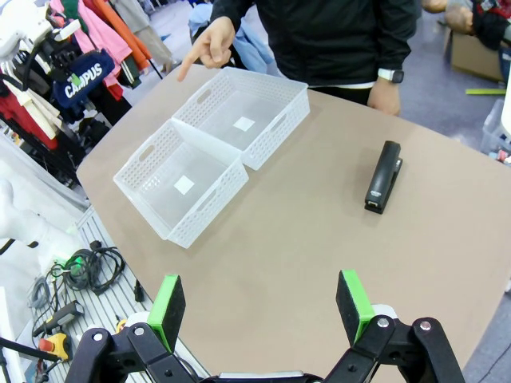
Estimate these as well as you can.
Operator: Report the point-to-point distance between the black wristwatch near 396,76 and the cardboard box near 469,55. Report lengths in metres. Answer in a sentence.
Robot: The segment joining the black wristwatch near 396,76 and the cardboard box near 469,55 has a length of 1.634 meters.
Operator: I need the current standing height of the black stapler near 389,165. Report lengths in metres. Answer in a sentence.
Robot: The black stapler near 389,165 stands 0.058 meters high.
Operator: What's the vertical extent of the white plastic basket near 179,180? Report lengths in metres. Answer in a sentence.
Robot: In this pose, the height of the white plastic basket near 179,180 is 0.075 meters.
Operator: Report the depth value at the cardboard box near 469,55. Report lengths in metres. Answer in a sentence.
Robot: From where the picture was taken, the cardboard box near 469,55 is about 1.467 meters away.
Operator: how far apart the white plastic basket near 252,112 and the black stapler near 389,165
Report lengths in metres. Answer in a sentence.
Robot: The straight-line distance between the white plastic basket near 252,112 and the black stapler near 389,165 is 0.383 meters.
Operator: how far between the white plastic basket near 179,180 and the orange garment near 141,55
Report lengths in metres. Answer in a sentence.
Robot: The distance of the white plastic basket near 179,180 from the orange garment near 141,55 is about 1.601 meters.
